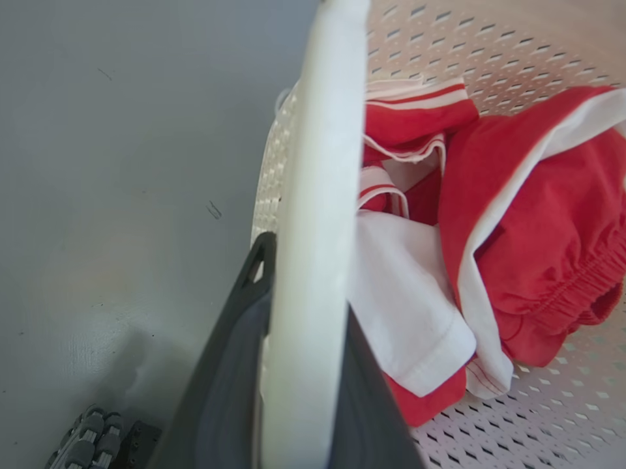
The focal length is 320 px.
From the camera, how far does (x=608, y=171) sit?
148 millimetres

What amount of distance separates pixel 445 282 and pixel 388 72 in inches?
4.56

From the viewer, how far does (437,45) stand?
17.1cm

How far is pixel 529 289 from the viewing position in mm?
162

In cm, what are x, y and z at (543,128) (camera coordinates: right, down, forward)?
(9.8, -4.5, 14.3)

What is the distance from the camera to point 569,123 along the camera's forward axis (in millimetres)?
141

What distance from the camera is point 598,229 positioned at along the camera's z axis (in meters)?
0.150

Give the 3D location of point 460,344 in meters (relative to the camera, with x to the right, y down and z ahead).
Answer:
(0.063, 0.047, 0.145)

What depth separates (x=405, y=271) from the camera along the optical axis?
14.5cm

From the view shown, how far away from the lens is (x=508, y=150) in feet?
0.501

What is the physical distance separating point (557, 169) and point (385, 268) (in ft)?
0.294

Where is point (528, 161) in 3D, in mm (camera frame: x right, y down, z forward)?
(91, -31, 142)

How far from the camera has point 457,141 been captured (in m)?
0.183

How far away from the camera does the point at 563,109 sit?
142 millimetres

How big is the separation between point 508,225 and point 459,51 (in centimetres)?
9.8

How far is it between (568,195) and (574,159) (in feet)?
0.052

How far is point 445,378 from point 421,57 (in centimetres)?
16.3

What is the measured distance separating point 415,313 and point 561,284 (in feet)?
0.251
